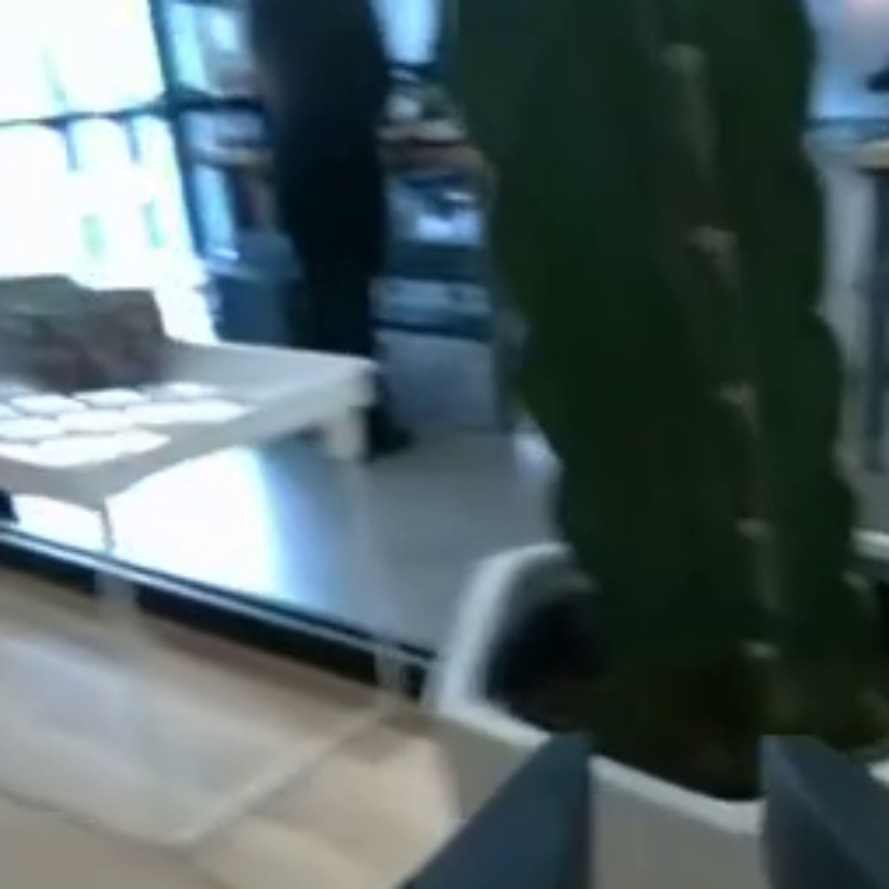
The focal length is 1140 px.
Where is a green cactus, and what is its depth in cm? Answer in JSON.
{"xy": [624, 82], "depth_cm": 19.8}
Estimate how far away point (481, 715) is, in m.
0.235
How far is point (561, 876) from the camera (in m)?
0.076
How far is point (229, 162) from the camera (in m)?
3.818
